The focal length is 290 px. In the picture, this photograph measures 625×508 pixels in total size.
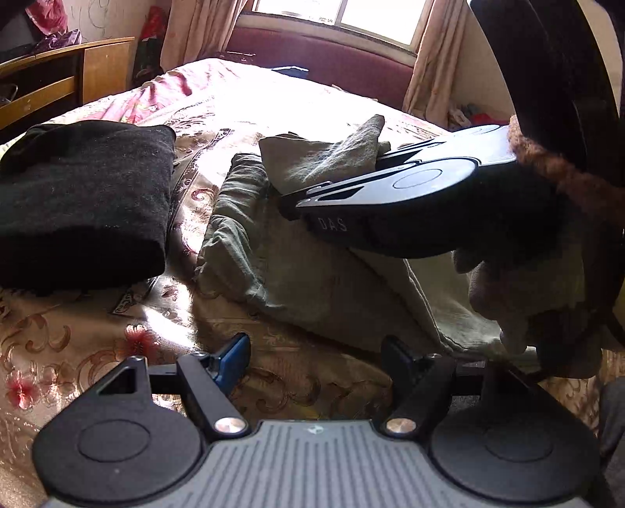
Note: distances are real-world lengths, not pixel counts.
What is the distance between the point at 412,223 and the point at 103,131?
0.335 meters

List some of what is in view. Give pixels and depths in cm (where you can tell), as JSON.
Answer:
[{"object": "folded black garment", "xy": [82, 195], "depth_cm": 16.2}, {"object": "pants", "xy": [297, 266], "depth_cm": 18.3}, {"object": "flowered bedspread", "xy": [59, 352]}, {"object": "bed", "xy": [274, 375], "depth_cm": 16.2}]

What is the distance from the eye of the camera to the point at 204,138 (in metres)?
0.348

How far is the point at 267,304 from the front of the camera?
0.564ft

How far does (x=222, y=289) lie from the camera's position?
18.6 cm

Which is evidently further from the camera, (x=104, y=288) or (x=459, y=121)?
(x=459, y=121)

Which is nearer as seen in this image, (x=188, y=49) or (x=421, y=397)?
(x=421, y=397)

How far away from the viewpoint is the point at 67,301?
150 mm

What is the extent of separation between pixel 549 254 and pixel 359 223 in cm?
7.6

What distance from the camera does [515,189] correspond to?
0.067 m

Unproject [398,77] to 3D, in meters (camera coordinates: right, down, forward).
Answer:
(0.632, -1.467, 1.769)

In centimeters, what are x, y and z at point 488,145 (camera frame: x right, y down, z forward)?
(6.6, -4.8, 8.8)

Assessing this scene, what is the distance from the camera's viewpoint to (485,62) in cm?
151.2

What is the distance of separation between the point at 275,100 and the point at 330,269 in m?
0.632

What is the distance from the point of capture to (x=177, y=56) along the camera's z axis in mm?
1497

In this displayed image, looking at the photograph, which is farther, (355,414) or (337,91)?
(337,91)

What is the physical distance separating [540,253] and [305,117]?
580mm

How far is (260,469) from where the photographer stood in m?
0.045
